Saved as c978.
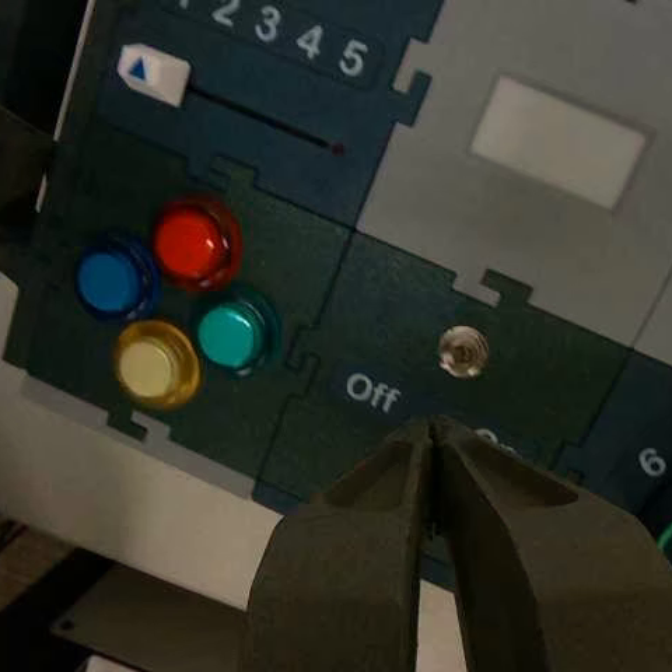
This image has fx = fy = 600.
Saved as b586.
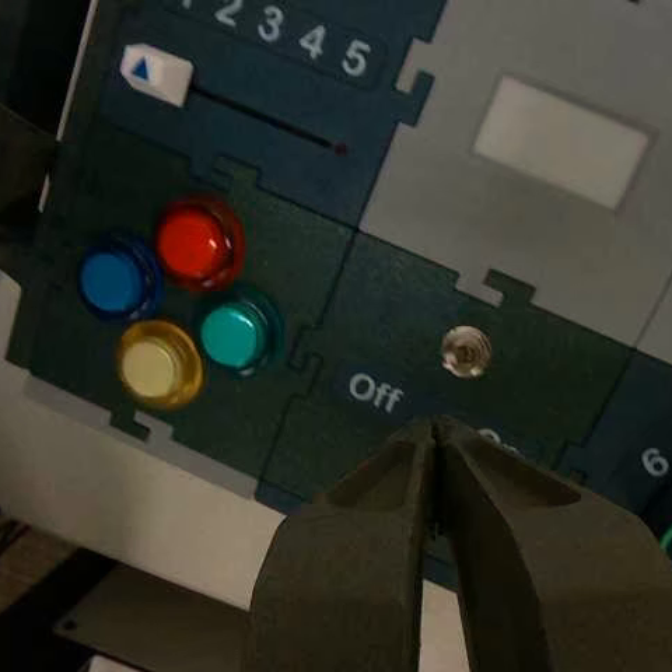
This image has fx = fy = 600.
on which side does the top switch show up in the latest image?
right
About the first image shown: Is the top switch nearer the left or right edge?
right
